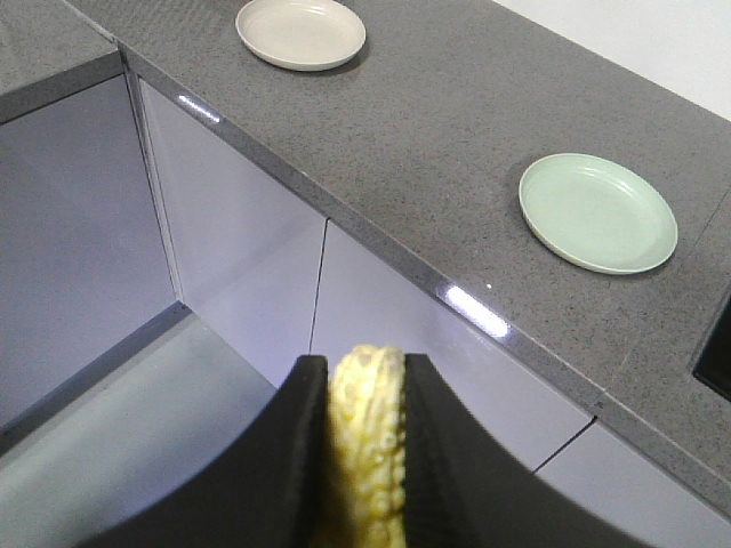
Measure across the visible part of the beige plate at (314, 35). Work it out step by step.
Physical size ≈ 18.7 cm
Edge pixels: (239, 35), (366, 35)
Size in the image = 366 - 239 = 127 px
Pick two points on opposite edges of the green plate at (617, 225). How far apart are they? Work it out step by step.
Physical size ≈ 19.7 cm
Edge pixels: (521, 177), (673, 253)
Size in the image = √((673 - 521)² + (253 - 177)²) = 170 px
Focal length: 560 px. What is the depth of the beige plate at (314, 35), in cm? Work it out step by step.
Depth = focal length × physical size / size in the image = 560 × 18.7 / 127 = 82.5 cm
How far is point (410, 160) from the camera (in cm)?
74.1
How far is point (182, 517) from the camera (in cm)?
6.3
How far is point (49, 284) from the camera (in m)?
1.008
